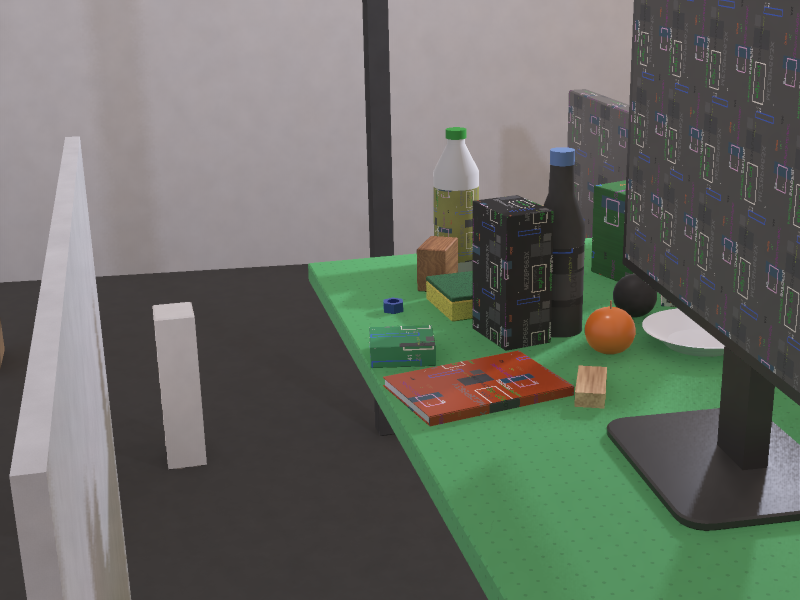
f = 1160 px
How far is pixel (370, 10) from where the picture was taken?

~2.96 metres

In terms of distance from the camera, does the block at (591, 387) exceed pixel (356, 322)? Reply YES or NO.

NO

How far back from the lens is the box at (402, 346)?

~1.35 metres

